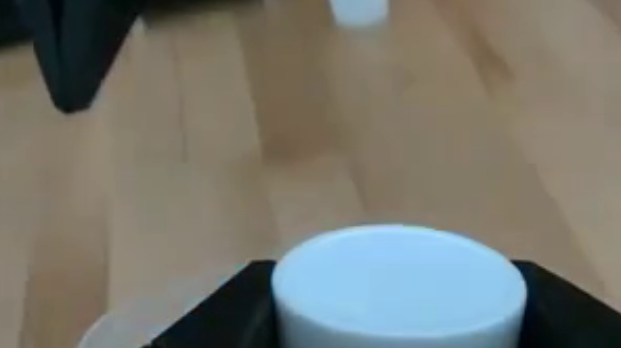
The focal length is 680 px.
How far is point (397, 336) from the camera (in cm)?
8.5
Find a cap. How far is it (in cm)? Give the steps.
Pixel: (397, 296)
Endpoints: (280, 330), (519, 330)
Apparent span = 519 - 280 = 239 px
Physical span ≈ 3.2 cm
Depth = focal length * physical span / apparent span = 680 * 3.2 / 239 = 9.1 cm
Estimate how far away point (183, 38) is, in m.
0.505
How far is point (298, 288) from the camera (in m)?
0.095
